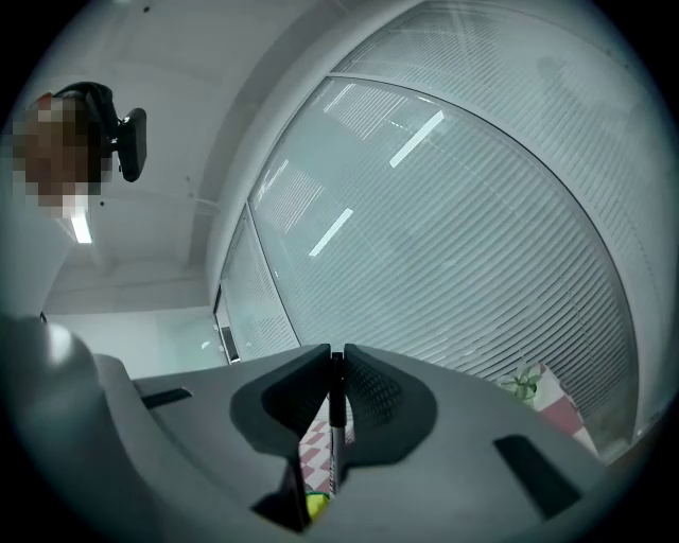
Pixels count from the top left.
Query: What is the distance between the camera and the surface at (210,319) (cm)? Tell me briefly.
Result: About 202.9 cm.
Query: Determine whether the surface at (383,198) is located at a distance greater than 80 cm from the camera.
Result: No.
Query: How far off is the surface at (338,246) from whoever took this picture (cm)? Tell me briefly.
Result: The depth is 58.6 cm.
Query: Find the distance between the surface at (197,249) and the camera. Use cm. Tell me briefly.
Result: 223.9 cm.
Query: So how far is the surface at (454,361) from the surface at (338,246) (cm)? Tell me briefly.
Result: Just about 51.7 cm.
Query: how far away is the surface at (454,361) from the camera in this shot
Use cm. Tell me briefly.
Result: 34.6 cm, roughly.
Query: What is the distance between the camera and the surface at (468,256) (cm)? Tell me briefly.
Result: Roughly 33.8 cm.
